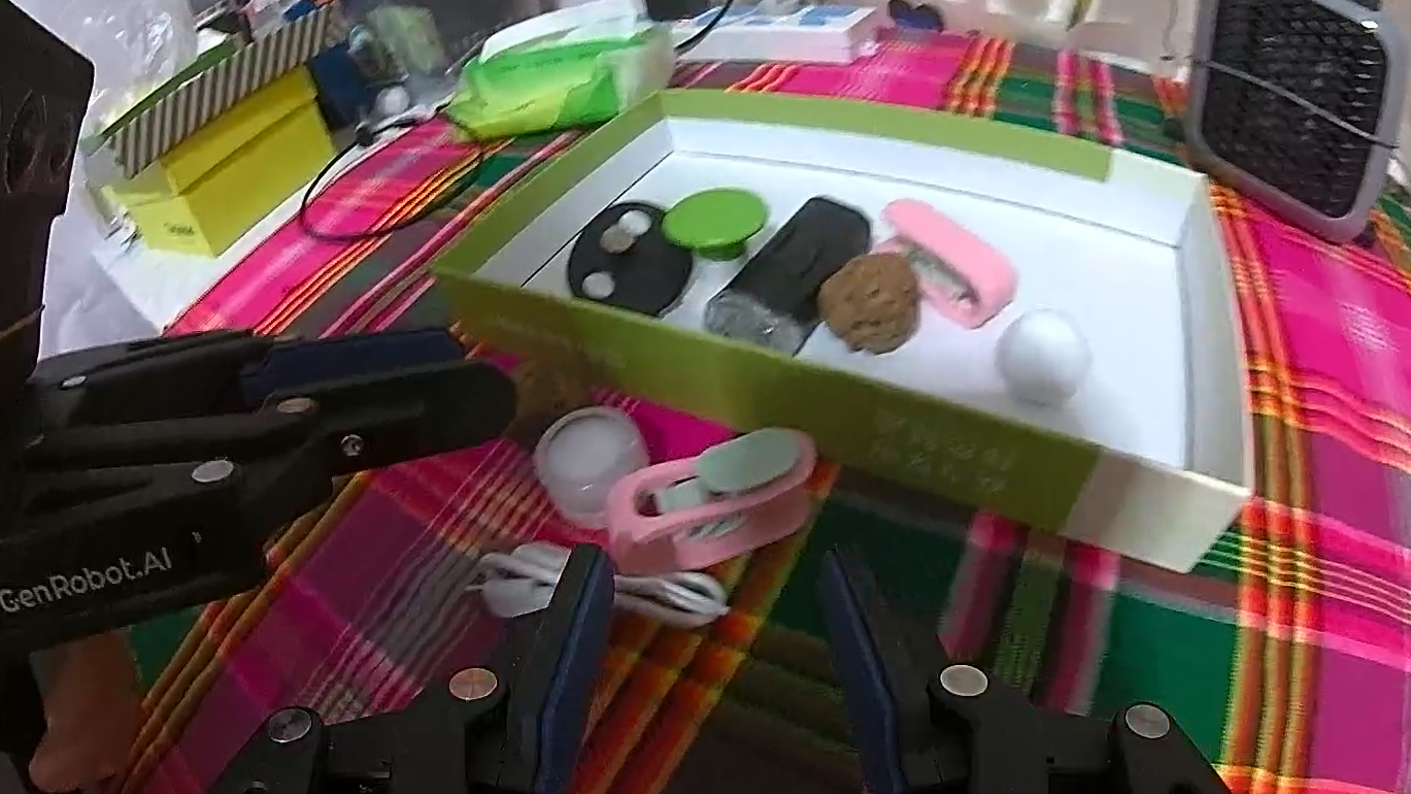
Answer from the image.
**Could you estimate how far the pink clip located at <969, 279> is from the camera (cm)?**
About 17.4 cm

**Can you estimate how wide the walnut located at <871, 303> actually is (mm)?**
About 29 mm

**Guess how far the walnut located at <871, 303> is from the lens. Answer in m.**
About 0.167 m

